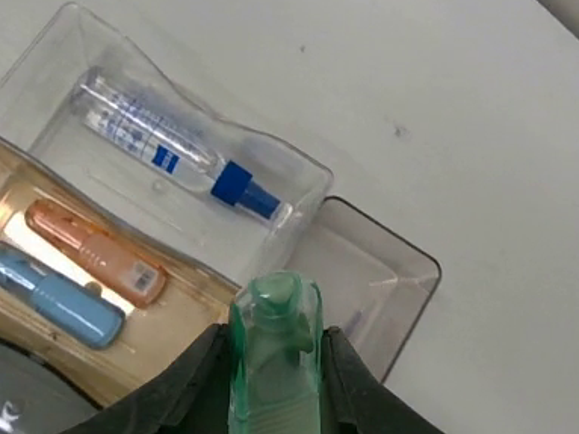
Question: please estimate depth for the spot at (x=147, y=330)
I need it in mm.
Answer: 342

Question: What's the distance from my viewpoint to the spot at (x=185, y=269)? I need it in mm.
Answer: 350

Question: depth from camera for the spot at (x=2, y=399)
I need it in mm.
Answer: 320

